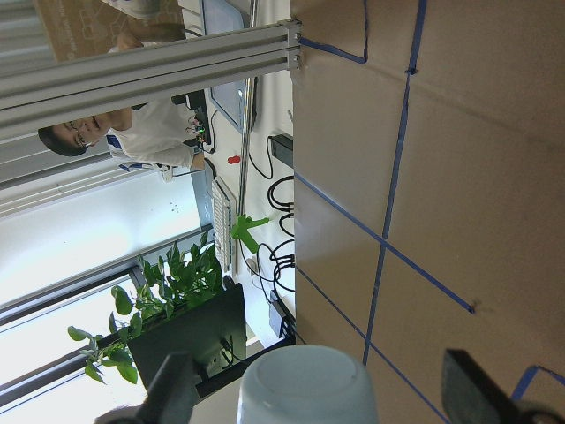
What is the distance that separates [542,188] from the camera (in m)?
0.378

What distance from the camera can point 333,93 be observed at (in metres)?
0.589

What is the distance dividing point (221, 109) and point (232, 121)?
70mm

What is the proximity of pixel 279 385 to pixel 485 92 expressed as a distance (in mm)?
348

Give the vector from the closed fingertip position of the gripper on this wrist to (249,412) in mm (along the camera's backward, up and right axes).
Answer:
(-8, -24, -26)

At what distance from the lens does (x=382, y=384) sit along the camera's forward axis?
768mm

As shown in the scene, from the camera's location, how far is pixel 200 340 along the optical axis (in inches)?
43.93

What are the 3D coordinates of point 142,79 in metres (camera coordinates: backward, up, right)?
(-0.503, 0.162, -0.174)

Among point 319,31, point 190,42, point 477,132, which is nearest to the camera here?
point 477,132

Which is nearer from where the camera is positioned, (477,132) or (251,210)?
(477,132)

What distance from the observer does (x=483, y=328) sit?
50.2 centimetres

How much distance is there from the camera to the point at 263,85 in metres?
0.895

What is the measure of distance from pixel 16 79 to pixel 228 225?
0.967 meters

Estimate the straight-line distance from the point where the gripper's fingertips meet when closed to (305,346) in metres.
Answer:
0.041

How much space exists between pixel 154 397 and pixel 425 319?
0.543 metres

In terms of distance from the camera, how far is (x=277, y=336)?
1306mm

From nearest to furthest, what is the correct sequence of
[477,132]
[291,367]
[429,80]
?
1. [291,367]
2. [477,132]
3. [429,80]

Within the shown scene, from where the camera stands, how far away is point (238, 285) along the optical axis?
109.1cm

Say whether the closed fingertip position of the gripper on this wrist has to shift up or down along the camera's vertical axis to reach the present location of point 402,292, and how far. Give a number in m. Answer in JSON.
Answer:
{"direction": "down", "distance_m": 0.064}

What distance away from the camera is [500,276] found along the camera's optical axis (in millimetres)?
454

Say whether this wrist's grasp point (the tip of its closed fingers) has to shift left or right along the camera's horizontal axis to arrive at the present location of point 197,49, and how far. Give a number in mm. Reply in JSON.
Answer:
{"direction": "left", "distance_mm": 123}

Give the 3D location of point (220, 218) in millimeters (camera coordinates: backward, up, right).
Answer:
(-1400, -23, -219)

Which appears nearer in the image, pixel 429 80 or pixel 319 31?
pixel 429 80

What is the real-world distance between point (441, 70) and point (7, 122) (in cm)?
46.8

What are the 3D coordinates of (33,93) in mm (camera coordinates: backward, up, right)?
(-446, 129, -273)

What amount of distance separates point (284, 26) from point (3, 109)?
1.196 ft

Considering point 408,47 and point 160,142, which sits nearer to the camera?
point 408,47
